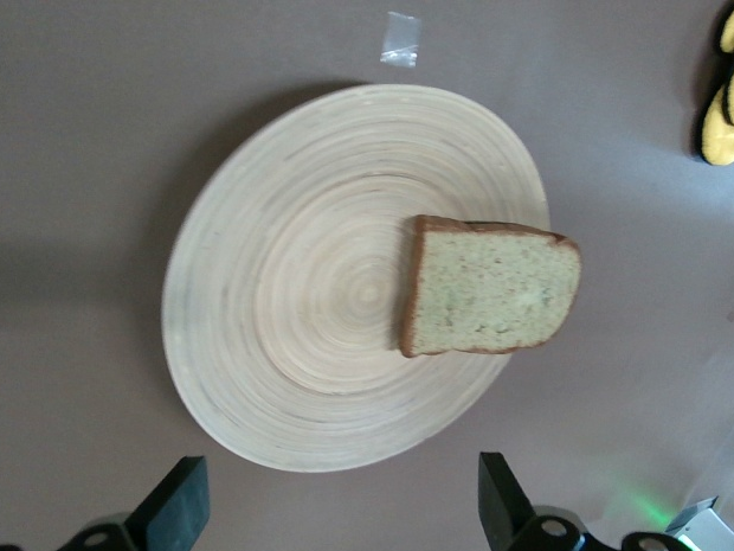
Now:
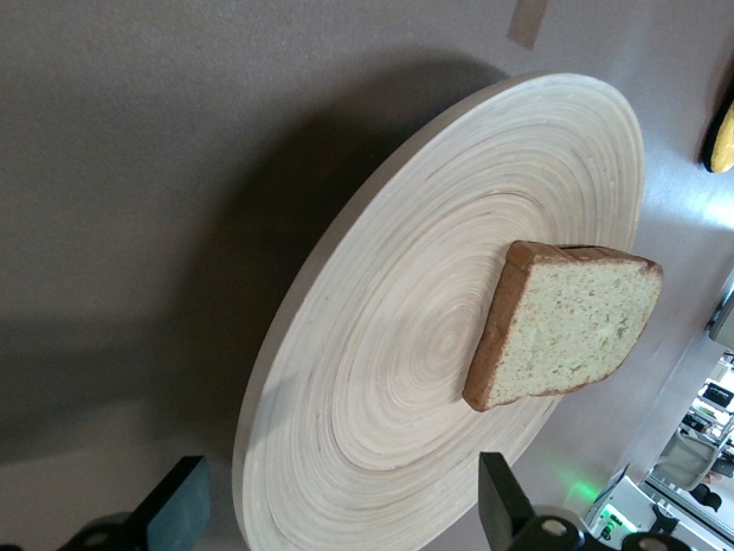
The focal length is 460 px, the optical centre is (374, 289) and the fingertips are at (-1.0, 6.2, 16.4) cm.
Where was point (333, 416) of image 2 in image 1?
[259, 332]
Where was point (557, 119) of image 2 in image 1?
[406, 117]
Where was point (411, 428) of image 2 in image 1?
[345, 363]
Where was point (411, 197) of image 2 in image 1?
[276, 172]
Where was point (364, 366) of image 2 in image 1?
[283, 299]
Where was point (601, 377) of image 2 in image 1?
[536, 343]
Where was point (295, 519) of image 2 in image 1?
[227, 397]
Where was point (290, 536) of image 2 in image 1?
[223, 408]
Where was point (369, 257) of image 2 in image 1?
[256, 212]
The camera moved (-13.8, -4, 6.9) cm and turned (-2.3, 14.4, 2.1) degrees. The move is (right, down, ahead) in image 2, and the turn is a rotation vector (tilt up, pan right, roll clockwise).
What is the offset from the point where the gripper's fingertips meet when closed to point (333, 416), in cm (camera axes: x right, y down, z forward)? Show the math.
Same point in image 1: (259, 332)
Lens distortion: small
Corrected for the turn = (259, 332) rotated by (2.3, -14.4, -2.1) degrees = (127, 324)
Parallax in x = 127 - 333 = -206 px
Pixels from centre = 127 - 374 = -247 px
Depth = (focal length * move right - pixels from centre * move ahead) / parallax = (460 * (-13.8) - (-247) * 6.9) / (-206) = (-6348 - (-1704.3)) / (-206) = -4643.7 / (-206) = 22.5 cm
Right of the camera = (x - centre x) * depth / focal length = (333 - 374) * 22.5 / 460 = -2.0 cm
Down from the camera = (y - centre y) * depth / focal length = (416 - 289) * 22.5 / 460 = 6.2 cm
From the fingertips = (right, down, depth) - fingertips = (-2.0, 6.2, 22.5) - (-1.0, 6.2, 16.4) = (-1.0, 0.0, 6.1) cm
Would closing now pinch that exact spot? no
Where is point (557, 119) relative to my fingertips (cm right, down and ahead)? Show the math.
Same point in image 1: (406, 117)
Lens distortion: small
Corrected for the turn = (406, 117) rotated by (2.3, -14.4, -2.1) degrees = (282, 94)
Parallax in x = 282 - 557 = -275 px
Pixels from centre = 282 - 374 = -92 px
Depth = (focal length * move right - pixels from centre * move ahead) / parallax = (460 * (-13.8) - (-92) * 6.9) / (-275) = (-6348 - (-634.8)) / (-275) = -5713.2 / (-275) = 20.8 cm
Right of the camera = (x - centre x) * depth / focal length = (557 - 374) * 20.8 / 460 = 8.3 cm
Down from the camera = (y - centre y) * depth / focal length = (119 - 289) * 20.8 / 460 = -7.7 cm
From the fingertips = (right, down, depth) - fingertips = (8.3, -7.7, 20.8) - (-1.0, 6.2, 16.4) = (9.3, -13.9, 4.4) cm
Would closing now pinch that exact spot? no
